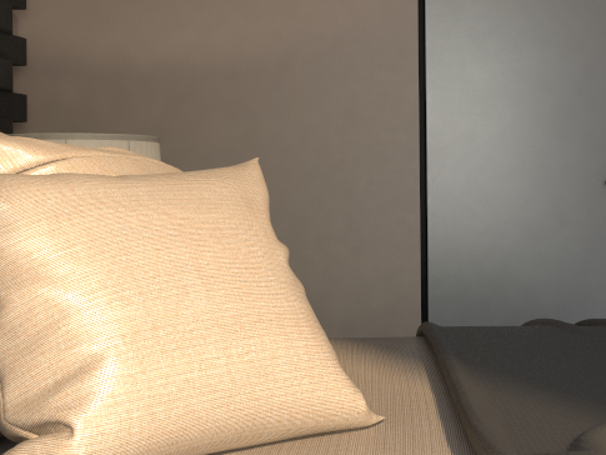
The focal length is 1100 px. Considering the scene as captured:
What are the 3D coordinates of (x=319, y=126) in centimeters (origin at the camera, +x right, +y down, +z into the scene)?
(6, -38, 429)

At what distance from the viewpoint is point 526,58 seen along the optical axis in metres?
4.27

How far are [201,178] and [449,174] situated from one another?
9.32 ft

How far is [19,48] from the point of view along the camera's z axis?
414 centimetres

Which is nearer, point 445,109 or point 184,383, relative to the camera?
point 184,383

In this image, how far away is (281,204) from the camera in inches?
170

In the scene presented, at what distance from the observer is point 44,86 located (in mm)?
4356

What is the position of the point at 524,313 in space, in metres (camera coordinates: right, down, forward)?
(0.86, 0.34, 4.30)

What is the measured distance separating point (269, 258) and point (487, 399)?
0.37 metres

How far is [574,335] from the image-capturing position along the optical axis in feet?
7.32

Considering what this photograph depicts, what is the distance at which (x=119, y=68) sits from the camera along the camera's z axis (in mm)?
4335

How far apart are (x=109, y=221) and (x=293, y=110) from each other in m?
2.93

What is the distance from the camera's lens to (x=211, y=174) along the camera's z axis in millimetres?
1589

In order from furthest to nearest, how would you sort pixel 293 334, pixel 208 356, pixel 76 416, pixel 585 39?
pixel 585 39 → pixel 293 334 → pixel 208 356 → pixel 76 416

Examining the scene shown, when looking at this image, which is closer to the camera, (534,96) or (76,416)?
(76,416)

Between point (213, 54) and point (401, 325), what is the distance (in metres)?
1.25

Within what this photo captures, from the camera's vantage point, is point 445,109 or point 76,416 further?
point 445,109

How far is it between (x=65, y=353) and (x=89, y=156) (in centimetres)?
49

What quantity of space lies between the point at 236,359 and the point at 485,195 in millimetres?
3049

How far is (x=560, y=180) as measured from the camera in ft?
14.0

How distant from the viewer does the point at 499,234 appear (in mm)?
4300

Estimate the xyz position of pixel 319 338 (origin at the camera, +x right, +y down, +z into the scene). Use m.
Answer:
(0.02, 0.14, 1.47)

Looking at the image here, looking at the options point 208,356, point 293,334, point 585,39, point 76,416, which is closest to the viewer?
point 76,416
